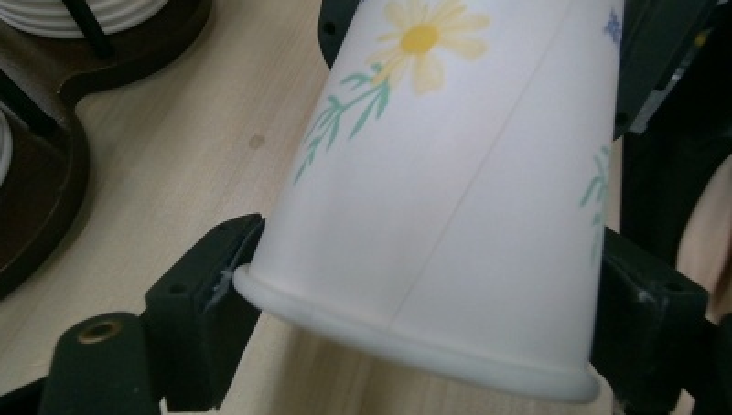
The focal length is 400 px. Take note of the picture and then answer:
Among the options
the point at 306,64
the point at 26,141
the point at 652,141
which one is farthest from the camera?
the point at 652,141

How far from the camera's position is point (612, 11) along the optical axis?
0.06 metres

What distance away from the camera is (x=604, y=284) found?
6.7cm

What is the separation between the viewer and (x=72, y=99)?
154 mm

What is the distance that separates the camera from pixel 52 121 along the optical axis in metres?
0.14

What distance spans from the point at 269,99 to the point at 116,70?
0.196ft

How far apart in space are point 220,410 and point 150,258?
2.20 inches

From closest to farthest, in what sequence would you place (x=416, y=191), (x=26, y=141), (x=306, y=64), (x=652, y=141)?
(x=416, y=191)
(x=26, y=141)
(x=306, y=64)
(x=652, y=141)

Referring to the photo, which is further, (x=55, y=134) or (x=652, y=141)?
(x=652, y=141)

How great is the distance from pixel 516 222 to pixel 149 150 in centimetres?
14.7

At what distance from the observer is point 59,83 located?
0.15 m

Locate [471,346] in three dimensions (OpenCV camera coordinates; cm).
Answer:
(1.2, 1.6, 4.7)

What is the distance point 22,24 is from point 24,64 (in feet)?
0.05

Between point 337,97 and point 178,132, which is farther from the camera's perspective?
point 178,132

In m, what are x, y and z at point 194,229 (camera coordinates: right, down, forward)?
(-0.061, 0.008, 0.142)

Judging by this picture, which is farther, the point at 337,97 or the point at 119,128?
the point at 119,128

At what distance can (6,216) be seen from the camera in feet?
0.41

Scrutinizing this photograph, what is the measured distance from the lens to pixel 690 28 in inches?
2.94

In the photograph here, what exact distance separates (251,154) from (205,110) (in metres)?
0.03

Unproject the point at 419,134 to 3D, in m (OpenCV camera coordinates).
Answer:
(0.007, -0.010, 0.053)

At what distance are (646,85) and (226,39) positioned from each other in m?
0.17

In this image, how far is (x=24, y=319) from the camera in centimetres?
12.4

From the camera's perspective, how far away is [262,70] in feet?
0.58
